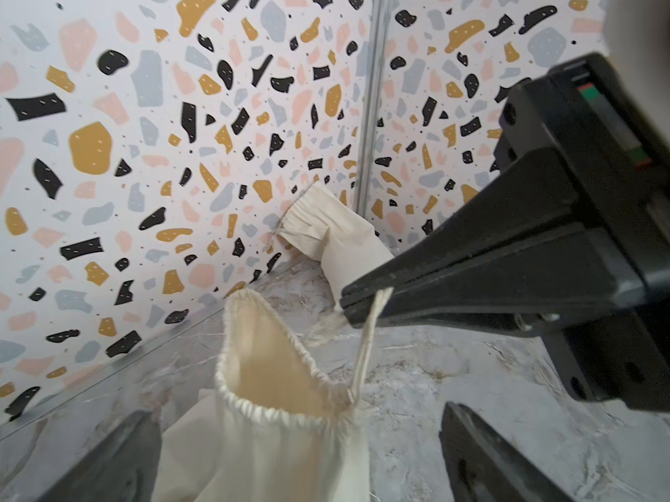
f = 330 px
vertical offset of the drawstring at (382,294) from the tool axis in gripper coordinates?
up: 2.1 centimeters
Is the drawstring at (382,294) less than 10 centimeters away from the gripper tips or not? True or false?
true
